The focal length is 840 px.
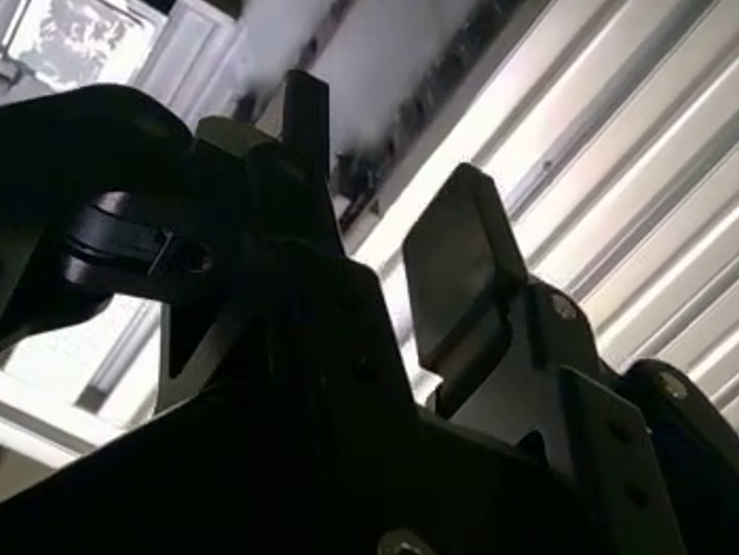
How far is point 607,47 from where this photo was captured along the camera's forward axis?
247 millimetres

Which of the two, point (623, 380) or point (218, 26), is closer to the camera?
point (623, 380)

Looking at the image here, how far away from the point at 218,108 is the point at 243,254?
159 millimetres

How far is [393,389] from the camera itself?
81mm

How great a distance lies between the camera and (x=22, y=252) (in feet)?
0.283

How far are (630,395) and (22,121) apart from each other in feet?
0.273

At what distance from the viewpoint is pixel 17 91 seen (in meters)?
0.244

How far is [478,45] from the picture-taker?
0.237 meters

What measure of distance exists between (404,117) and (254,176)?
145mm

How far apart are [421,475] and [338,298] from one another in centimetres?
2.3

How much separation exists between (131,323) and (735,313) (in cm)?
21.8

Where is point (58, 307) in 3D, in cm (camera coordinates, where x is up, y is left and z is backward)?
(-0.3, 3.5, -9.3)

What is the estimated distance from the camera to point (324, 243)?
102mm

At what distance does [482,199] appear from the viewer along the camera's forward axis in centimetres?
13.7

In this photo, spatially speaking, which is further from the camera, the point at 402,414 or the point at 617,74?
the point at 617,74

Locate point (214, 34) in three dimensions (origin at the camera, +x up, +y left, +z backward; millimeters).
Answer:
(68, 44, -227)

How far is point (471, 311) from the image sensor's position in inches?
4.84

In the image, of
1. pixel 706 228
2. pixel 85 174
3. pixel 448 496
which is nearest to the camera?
pixel 448 496

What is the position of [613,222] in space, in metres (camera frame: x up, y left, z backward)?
(0.019, -0.082, -0.283)

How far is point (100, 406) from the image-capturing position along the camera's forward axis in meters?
0.326

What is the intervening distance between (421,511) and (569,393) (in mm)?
33

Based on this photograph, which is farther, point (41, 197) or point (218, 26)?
point (218, 26)

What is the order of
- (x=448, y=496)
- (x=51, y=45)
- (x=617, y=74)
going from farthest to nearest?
(x=617, y=74) > (x=51, y=45) > (x=448, y=496)
